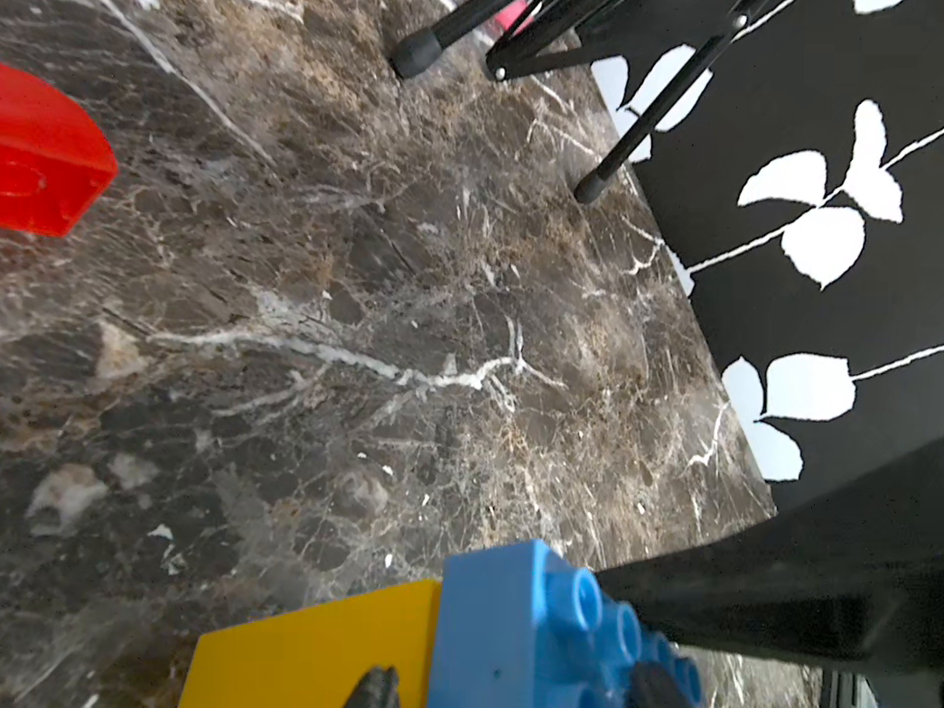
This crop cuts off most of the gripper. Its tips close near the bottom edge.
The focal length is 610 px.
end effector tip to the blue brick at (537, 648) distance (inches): 0.6
